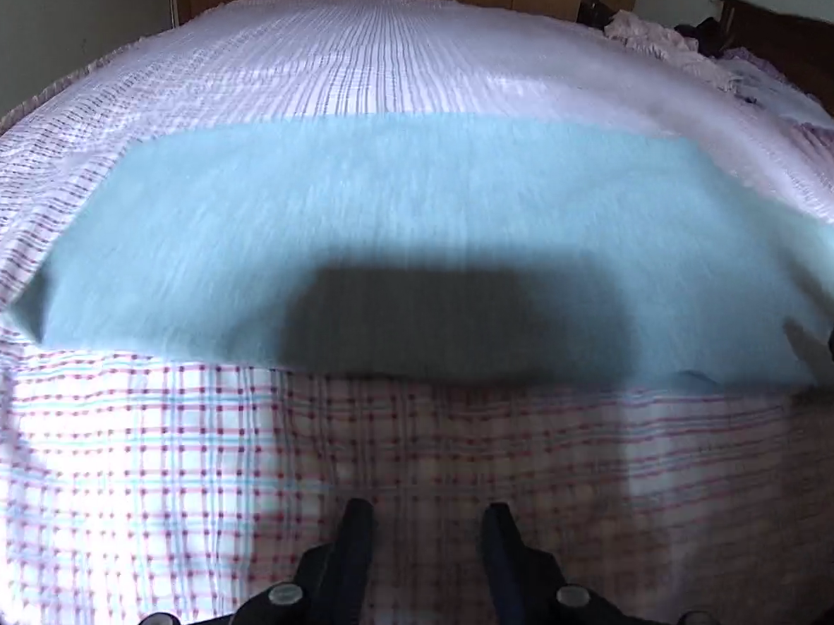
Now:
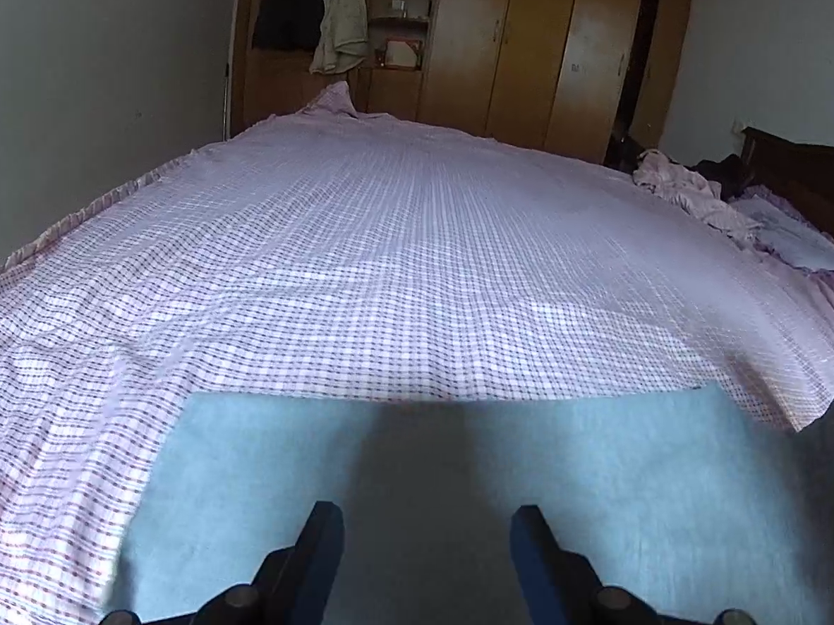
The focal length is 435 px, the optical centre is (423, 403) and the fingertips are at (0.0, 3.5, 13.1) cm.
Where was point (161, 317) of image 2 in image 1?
[112, 130]
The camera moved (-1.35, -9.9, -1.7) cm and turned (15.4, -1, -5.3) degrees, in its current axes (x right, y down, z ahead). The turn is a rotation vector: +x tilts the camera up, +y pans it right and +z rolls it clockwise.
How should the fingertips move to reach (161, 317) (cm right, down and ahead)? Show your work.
In image 1: (112, 130)
Lens distortion: too large to triangulate
Estimated depth ≈ 28.0 cm
Right of the camera ≈ -19.7 cm
Down from the camera ≈ -6.5 cm
From the fingertips = (right, down, depth) - fingertips = (-19.7, -6.5, 28.0) - (0.0, 3.5, 13.1) = (-19.7, -10.0, 14.9) cm
Between the fingers? no
